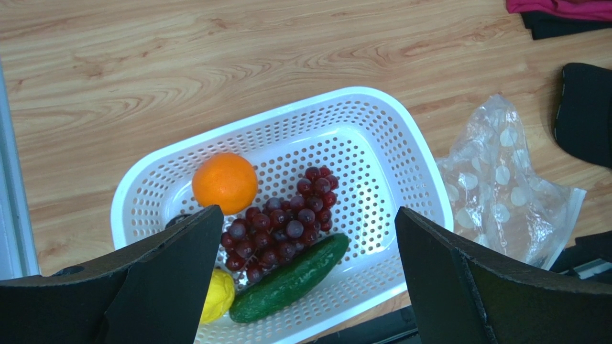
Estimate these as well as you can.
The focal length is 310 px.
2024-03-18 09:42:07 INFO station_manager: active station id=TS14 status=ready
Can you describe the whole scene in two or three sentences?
A white plastic basket sits on a wood-grain surface and holds an orange, a bunch of grapes, a cucumber and a yellow fruit. A clear plastic bag with pale dots lies to the right, with pink and black items near the right edge. Two dark gripper fingers reach in from the bottom of the view.

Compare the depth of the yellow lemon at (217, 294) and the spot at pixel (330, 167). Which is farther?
spot at pixel (330, 167)

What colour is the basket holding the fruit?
The basket is white.

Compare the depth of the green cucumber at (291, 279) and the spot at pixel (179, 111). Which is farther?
spot at pixel (179, 111)

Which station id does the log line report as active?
The active station id is TS14.

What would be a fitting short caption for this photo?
Produce in a basket

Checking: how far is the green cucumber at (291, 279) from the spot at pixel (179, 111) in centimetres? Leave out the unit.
27.3

